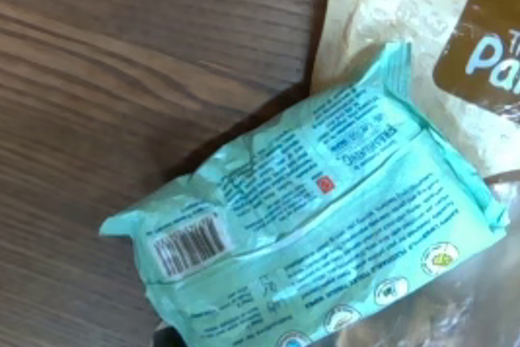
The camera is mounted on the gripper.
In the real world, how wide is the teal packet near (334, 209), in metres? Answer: approx. 0.073 m
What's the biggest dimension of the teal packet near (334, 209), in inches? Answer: approx. 4.5 in
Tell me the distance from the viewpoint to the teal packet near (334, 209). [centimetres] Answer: approx. 21.5 cm
